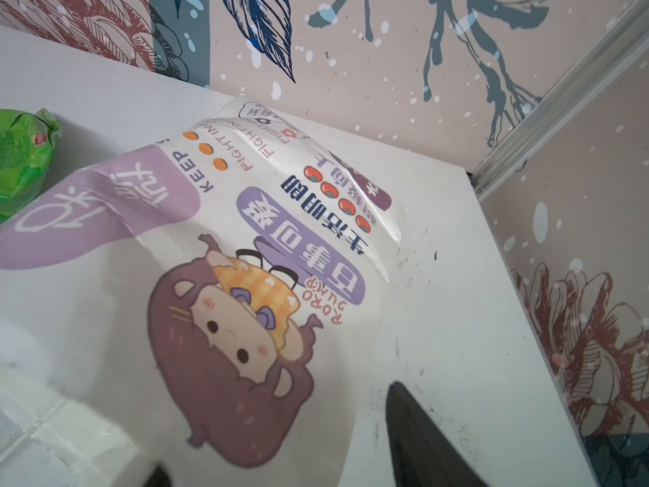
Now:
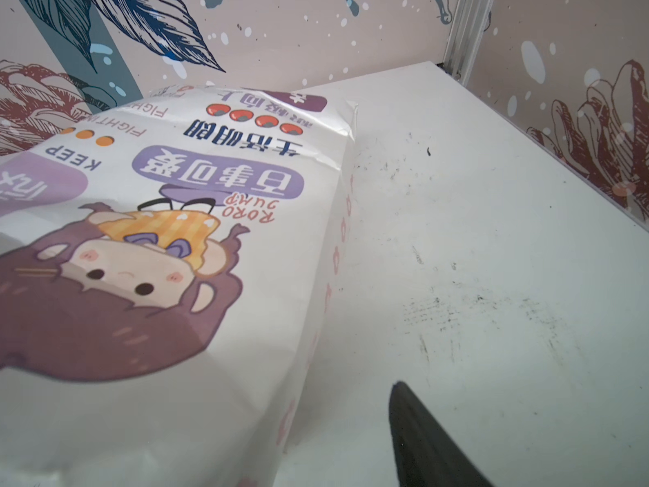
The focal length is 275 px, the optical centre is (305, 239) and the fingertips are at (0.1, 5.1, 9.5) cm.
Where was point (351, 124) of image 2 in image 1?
[401, 230]
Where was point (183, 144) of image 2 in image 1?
[278, 197]
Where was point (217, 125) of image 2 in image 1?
[308, 190]
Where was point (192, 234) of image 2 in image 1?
[277, 306]
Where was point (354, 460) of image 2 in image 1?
out of view
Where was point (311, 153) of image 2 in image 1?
[373, 256]
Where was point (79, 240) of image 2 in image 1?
[202, 282]
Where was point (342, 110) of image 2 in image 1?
[399, 214]
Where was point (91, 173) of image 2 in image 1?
[203, 195]
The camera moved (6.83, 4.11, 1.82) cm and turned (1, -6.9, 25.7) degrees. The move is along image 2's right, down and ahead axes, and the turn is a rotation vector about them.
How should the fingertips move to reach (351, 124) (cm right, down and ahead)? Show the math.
Same point in image 1: (401, 230)
Lens distortion: small
With the camera's turn undone = (401, 230) rotated by (-1, 6.9, -25.7) degrees = (425, 184)
Parallax in x = 425 − 351 = 74 px
Pixels from centre = 425 − 305 = 120 px
Depth = (focal length × move right − pixels from centre × move ahead) ÷ parallax = (275 × 6.83 − 120 × 1.82) ÷ 74 = (1878.25 − 218.4) ÷ 74 = 1659.85 ÷ 74 = 22.4 cm
Right of the camera ≈ 3.7 cm
Down from the camera ≈ -8.7 cm
From the fingertips = (right, down, depth) − fingertips = (3.7, -8.7, 22.4) − (0.1, 5.1, 9.5) = (3.6, -13.8, 12.9) cm
Is that point where the fingertips would close? no
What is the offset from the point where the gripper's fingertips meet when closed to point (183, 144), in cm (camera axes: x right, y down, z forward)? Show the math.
Same point in image 1: (278, 197)
Lens distortion: small
With the camera's turn undone = (278, 197) rotated by (-1, 6.9, -25.7) degrees = (296, 210)
Parallax in x = 296 − 183 = 113 px
Pixels from centre = 296 − 305 = -9 px
Depth = (focal length × move right − pixels from centre × move ahead) ÷ parallax = (275 × 6.83 − (-9) × 1.82) ÷ 113 = (1878.25 − (-16.38)) ÷ 113 = 1894.63 ÷ 113 = 16.8 cm
Right of the camera ≈ -7.5 cm
Down from the camera ≈ -5.4 cm
From the fingertips = (right, down, depth) − fingertips = (-7.5, -5.4, 16.8) − (0.1, 5.1, 9.5) = (-7.6, -10.5, 7.3) cm
Is that point where the fingertips would close? no
